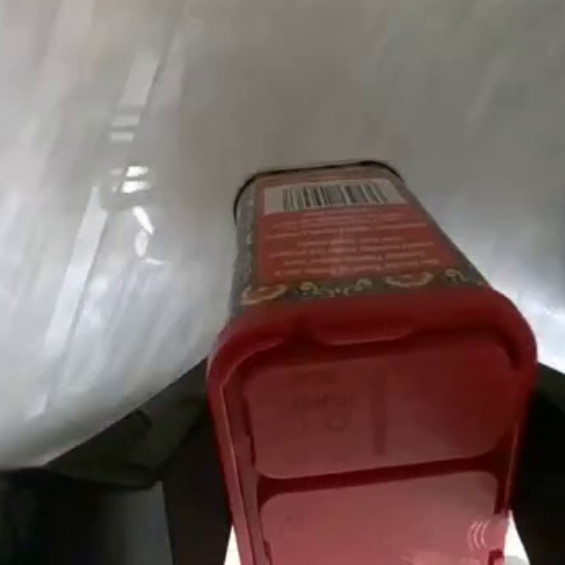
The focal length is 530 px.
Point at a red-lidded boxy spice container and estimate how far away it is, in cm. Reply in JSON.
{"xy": [371, 374], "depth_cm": 6.9}
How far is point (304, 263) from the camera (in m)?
0.09
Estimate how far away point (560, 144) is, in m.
0.18
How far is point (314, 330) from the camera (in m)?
0.07
